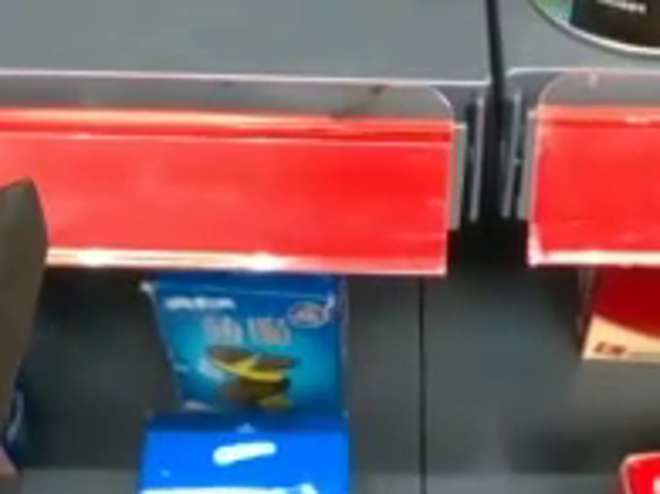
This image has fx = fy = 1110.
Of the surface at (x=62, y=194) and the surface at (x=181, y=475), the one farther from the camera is the surface at (x=181, y=475).
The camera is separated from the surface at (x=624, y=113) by 26 centimetres.
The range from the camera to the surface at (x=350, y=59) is 27 centimetres.
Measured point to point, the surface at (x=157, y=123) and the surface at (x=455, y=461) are 43 centimetres apart.
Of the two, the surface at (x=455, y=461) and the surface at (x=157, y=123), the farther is the surface at (x=455, y=461).
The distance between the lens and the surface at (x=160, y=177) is 27 centimetres.
